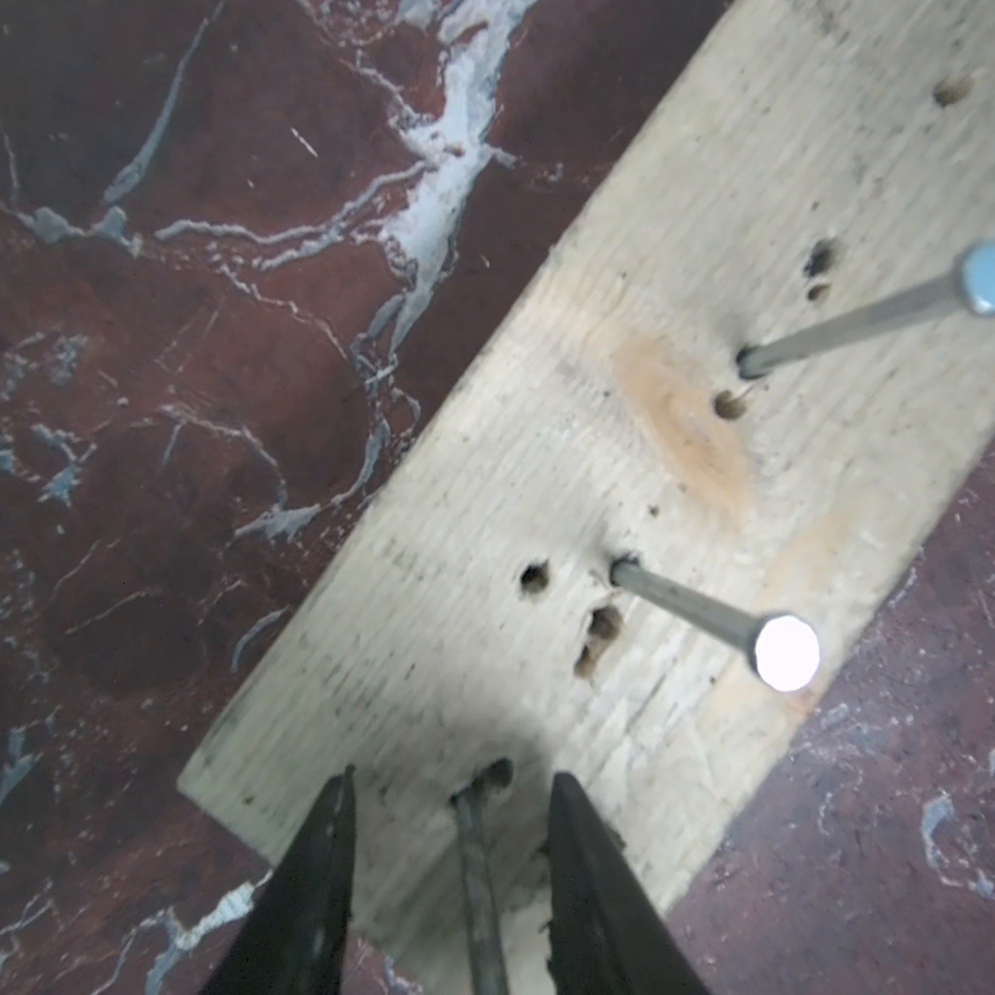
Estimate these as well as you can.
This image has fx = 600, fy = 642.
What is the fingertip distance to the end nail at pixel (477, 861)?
0.010 metres

